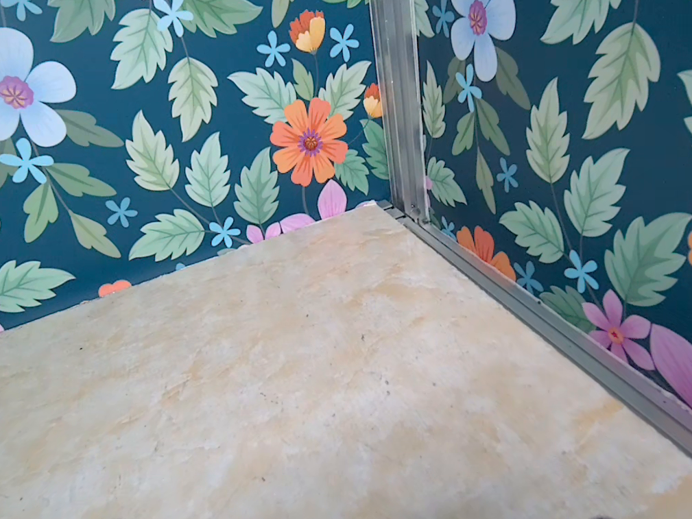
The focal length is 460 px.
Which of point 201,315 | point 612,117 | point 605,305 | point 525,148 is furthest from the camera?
point 201,315

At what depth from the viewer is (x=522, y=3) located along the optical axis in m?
0.347

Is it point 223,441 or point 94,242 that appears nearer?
point 223,441

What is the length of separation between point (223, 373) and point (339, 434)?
0.107 m

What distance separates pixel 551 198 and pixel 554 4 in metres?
0.127

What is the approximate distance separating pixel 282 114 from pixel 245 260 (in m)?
0.149

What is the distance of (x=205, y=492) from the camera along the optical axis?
0.828 ft

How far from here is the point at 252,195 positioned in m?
0.513

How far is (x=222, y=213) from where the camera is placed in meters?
0.507

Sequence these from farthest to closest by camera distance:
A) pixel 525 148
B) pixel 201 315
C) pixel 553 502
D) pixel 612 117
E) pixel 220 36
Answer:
pixel 220 36 > pixel 201 315 > pixel 525 148 > pixel 612 117 > pixel 553 502

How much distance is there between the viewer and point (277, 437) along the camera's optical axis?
27.8cm

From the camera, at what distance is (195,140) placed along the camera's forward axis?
47.0 cm

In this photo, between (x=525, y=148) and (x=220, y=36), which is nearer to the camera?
(x=525, y=148)

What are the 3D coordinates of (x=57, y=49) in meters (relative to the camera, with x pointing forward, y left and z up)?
(0.402, 0.248, 0.167)

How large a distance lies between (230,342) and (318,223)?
220 millimetres

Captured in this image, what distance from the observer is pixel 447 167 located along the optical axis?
486 millimetres

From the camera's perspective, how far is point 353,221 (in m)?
0.539

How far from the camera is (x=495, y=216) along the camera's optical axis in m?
0.437

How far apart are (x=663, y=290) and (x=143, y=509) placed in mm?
341

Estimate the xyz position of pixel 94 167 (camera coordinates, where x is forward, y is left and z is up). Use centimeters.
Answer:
(44.2, 24.0, 8.1)

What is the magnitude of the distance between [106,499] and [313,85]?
400mm

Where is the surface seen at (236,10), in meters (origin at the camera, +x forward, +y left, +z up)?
(0.446, 0.103, 0.218)
